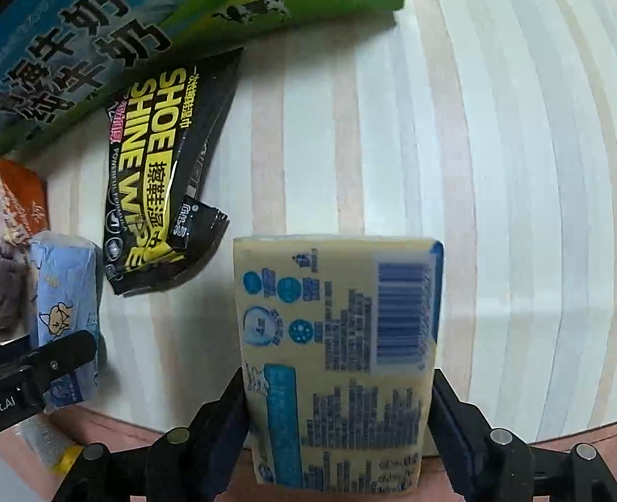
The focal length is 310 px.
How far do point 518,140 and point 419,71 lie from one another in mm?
47

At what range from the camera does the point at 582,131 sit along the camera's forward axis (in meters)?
0.091

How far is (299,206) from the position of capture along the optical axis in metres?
0.115

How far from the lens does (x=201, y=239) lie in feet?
0.387

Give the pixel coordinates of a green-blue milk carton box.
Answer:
(87, 45)

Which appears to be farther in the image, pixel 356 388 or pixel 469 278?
pixel 469 278

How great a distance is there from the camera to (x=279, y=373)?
84 mm

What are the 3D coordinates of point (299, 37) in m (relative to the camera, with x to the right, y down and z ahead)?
(-0.006, -0.094, 0.114)

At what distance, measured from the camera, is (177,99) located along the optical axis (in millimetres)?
115

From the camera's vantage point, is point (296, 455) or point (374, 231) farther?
point (374, 231)

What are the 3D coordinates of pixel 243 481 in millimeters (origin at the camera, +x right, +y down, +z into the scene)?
(-35, 111, 121)

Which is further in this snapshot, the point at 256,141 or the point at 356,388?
the point at 256,141

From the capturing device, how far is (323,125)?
11.3cm

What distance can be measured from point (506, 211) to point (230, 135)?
0.112 meters

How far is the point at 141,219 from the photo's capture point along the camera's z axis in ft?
0.389

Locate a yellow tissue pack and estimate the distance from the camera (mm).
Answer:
(340, 355), 79 mm

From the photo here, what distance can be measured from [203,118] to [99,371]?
0.456 ft

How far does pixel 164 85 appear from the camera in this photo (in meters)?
0.117

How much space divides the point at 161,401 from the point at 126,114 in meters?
0.138
